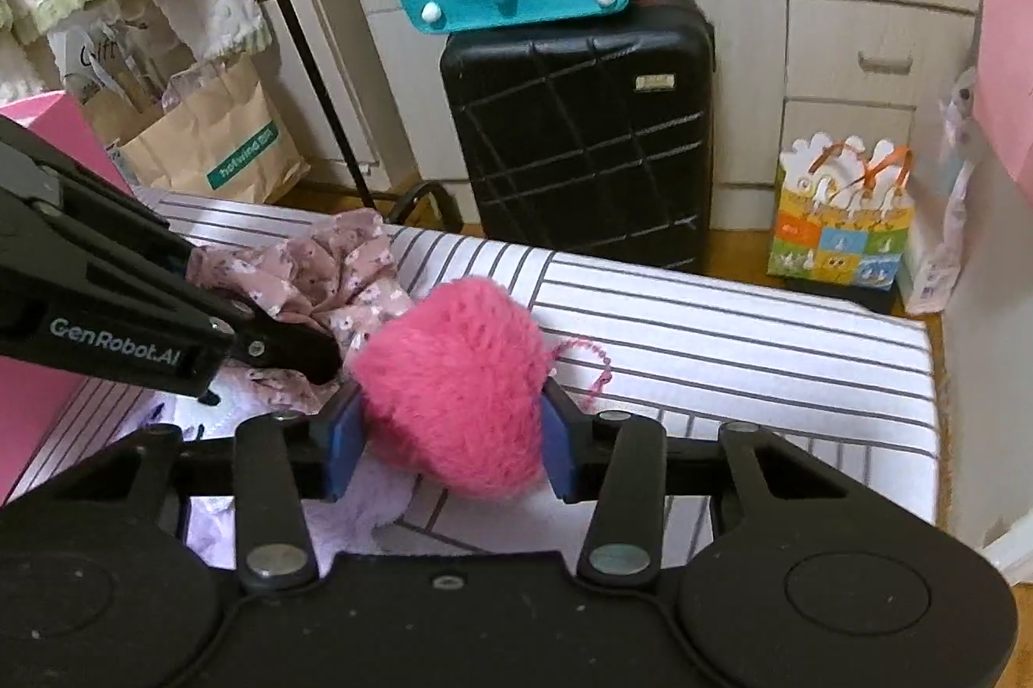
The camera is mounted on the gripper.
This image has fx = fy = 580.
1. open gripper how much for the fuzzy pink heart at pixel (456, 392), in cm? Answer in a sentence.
The estimated width of the fuzzy pink heart at pixel (456, 392) is 5.2 cm.
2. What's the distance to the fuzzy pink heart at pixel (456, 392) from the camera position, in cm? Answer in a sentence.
Along the camera's viewing axis, the fuzzy pink heart at pixel (456, 392) is 13.7 cm out.
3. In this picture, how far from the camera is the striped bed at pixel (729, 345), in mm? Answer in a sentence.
The distance from the camera to the striped bed at pixel (729, 345) is 173 mm.
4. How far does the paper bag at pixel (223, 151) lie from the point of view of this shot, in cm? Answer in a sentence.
The paper bag at pixel (223, 151) has a depth from the camera of 104.3 cm.
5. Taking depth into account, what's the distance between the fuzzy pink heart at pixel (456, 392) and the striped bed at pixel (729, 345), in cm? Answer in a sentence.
The real-world distance between the fuzzy pink heart at pixel (456, 392) and the striped bed at pixel (729, 345) is approximately 9.7 cm.
